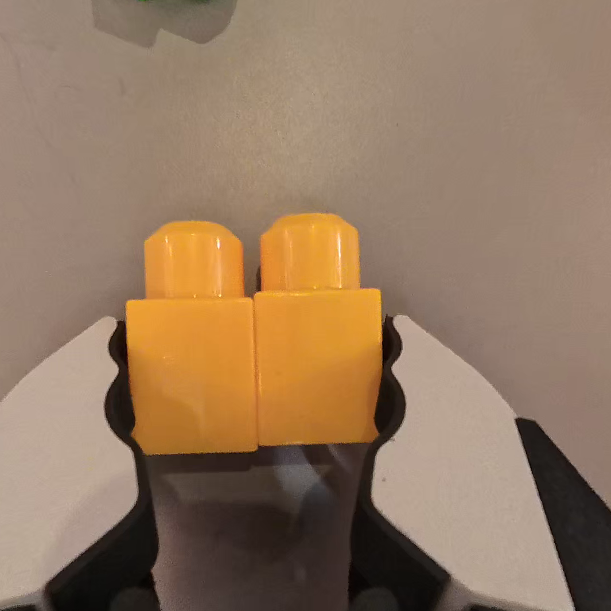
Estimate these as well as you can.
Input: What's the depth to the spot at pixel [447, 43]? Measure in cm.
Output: 15.6 cm
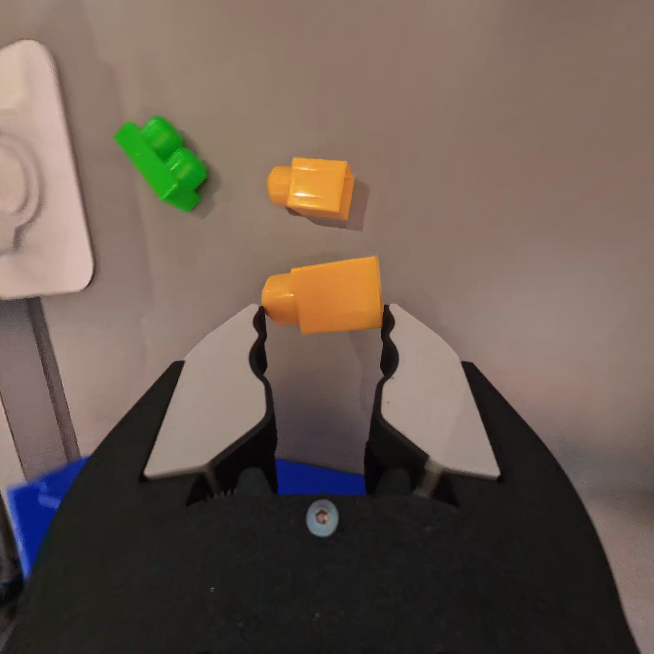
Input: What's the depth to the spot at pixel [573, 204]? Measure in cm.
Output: 17.5 cm
